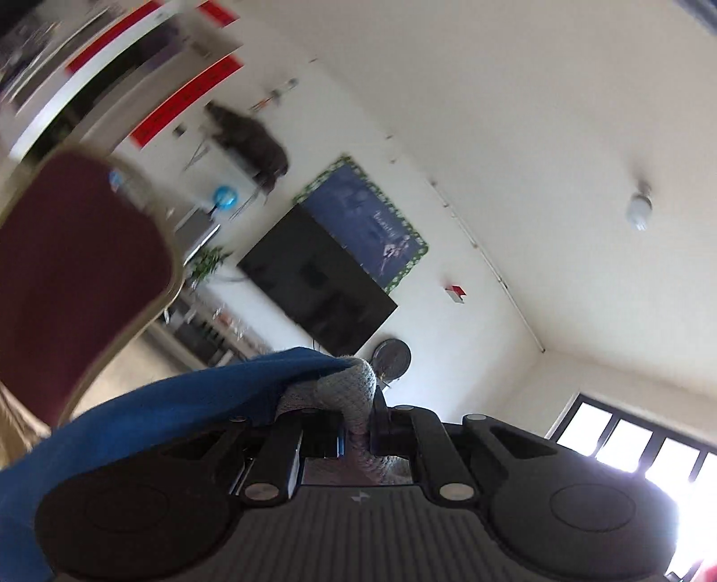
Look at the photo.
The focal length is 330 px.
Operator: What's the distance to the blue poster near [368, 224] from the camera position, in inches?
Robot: Approx. 106.3 inches.
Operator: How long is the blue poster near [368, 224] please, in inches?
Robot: Approx. 44.8 inches.
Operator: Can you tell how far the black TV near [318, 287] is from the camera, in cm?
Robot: Approx. 261.0 centimetres.
